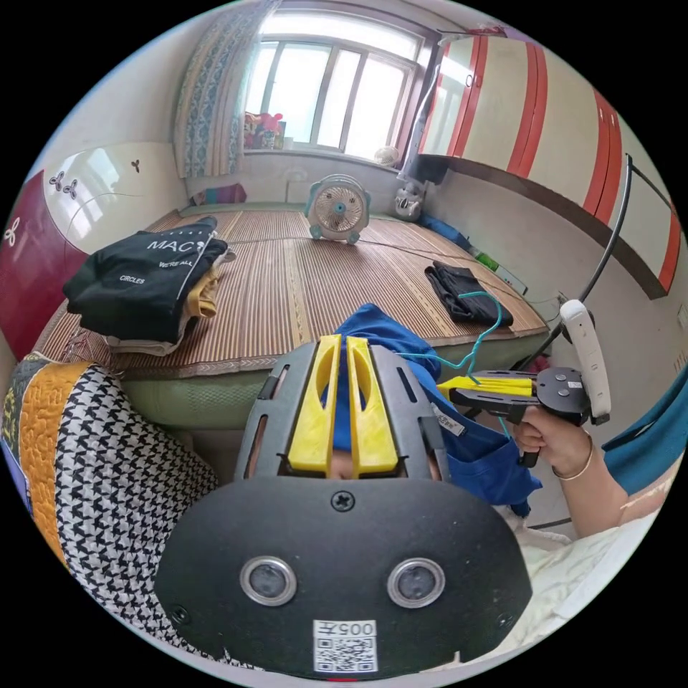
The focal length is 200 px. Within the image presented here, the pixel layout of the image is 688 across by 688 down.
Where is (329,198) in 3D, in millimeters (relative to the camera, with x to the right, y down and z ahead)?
(-85, -730, 837)

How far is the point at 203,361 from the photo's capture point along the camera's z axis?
1.285 feet

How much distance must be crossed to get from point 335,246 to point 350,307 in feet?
1.618

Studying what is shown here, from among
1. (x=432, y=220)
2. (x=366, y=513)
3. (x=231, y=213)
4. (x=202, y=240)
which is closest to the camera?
(x=366, y=513)

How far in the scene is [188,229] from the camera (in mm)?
405

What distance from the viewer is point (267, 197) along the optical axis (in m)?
1.490

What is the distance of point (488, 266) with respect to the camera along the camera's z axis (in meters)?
1.415

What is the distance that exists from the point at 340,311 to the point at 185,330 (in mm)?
452

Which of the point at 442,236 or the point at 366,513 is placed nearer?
the point at 366,513

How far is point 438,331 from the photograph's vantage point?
621 mm

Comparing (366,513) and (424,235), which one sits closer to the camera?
(366,513)

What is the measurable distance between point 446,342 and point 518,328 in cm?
55.1

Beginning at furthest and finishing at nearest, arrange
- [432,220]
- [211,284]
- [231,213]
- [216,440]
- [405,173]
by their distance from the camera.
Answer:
[432,220]
[405,173]
[231,213]
[216,440]
[211,284]

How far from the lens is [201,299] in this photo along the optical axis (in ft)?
1.397

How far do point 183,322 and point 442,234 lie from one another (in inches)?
81.02

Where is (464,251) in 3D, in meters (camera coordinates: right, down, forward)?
(1.019, -0.827, 1.451)

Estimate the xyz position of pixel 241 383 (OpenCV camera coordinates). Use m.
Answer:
(-0.229, 0.078, 0.399)

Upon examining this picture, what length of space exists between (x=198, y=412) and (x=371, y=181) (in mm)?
2305

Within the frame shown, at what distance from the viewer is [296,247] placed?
834 mm

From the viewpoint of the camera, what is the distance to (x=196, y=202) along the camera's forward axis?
1.258m

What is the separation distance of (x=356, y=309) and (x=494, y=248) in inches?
64.50

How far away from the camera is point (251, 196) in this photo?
4.699ft
